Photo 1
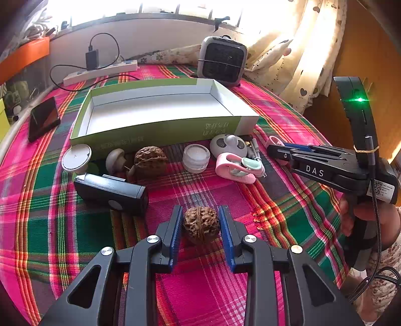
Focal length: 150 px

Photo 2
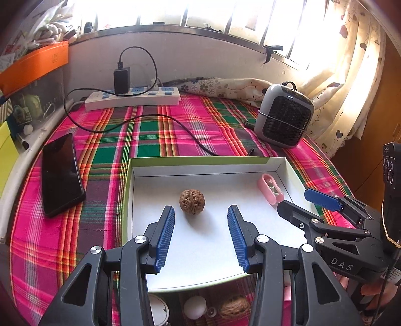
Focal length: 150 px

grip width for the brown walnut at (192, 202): 3 centimetres
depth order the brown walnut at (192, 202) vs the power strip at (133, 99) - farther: the power strip
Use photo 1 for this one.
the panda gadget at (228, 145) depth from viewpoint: 17 centimetres
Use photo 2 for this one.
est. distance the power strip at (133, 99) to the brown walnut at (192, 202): 30 centimetres
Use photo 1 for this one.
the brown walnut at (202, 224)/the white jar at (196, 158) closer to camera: the brown walnut
